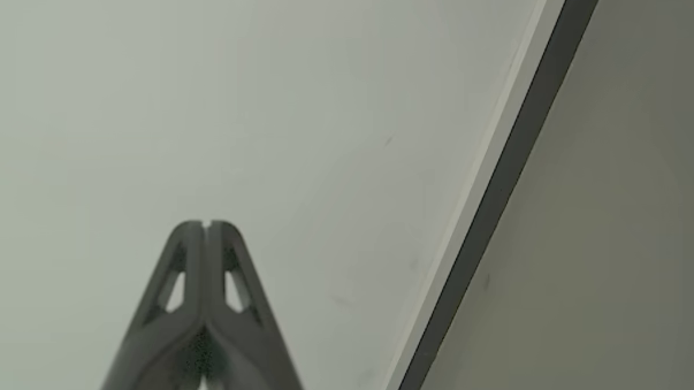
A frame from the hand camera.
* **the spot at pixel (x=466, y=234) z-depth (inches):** 33.7
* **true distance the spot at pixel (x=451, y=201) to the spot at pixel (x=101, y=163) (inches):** 18.8
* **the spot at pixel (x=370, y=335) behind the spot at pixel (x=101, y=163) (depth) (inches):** 11.2
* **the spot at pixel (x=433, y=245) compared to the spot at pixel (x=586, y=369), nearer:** spot at pixel (x=586, y=369)
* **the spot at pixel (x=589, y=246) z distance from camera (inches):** 28.5
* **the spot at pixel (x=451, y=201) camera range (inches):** 32.7
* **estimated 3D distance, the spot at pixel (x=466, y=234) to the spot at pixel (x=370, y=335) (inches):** 9.1
